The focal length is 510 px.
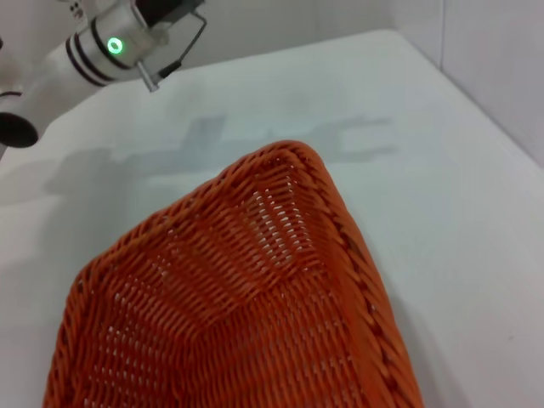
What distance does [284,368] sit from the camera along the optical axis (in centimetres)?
35.8

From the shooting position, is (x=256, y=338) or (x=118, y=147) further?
(x=118, y=147)

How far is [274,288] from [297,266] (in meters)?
0.026

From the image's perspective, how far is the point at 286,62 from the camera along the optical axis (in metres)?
0.782

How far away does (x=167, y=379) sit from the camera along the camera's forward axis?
1.213 ft

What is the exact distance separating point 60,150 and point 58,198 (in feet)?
0.375

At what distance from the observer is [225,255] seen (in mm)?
399

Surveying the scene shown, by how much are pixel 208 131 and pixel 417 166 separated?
26.8 centimetres

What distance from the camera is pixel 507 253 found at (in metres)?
0.418

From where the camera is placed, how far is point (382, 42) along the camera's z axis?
783 millimetres

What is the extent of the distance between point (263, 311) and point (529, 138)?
1.062ft

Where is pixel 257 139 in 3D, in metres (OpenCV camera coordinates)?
(-0.025, -0.079, 0.617)

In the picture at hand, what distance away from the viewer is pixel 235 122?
2.162 ft

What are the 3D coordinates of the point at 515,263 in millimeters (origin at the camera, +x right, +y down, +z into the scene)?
(187, 46, 409)

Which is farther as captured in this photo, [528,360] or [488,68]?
[488,68]

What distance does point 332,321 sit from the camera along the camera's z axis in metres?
0.379

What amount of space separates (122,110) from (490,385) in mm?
596

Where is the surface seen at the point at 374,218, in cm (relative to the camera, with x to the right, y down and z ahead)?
(8.9, 1.2, 47.4)

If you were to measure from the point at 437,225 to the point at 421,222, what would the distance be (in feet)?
0.046

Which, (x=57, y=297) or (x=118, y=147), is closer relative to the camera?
(x=57, y=297)

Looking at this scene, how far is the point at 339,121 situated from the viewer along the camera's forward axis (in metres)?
0.620
